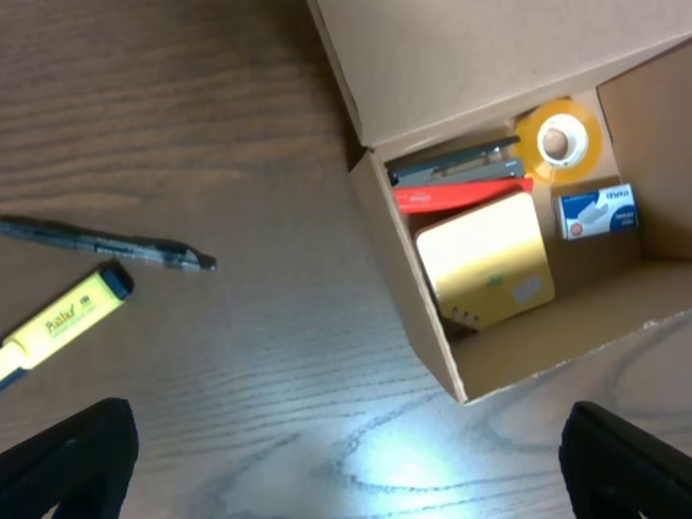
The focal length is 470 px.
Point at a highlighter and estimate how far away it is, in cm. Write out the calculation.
Position in the image: (97, 296)
Edges: (34, 316), (59, 349)
Size in pixels = √((59 − 34)² + (349 − 316)²) = 41 px
True size ≈ 2.6 cm
Depth = focal length × true size ÷ size in pixels = 470 × 2.6 ÷ 41 = 29.8 cm
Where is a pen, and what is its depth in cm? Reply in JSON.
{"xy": [170, 253], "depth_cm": 30.4}
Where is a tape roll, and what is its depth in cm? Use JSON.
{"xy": [561, 129], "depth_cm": 31.4}
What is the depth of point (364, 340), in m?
0.328
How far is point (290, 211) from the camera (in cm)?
31.7
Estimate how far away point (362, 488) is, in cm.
33.5
